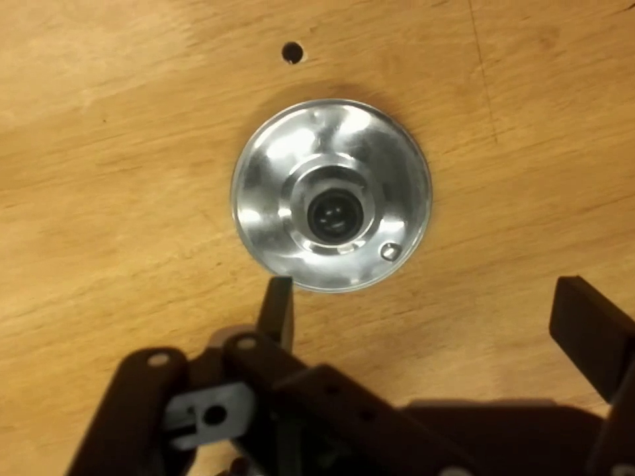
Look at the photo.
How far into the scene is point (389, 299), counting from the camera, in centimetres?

25.9 cm

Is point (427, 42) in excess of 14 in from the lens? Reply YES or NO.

NO

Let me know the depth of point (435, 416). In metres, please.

0.092 m

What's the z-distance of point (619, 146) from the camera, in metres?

0.229 m

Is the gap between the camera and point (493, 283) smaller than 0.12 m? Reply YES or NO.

NO

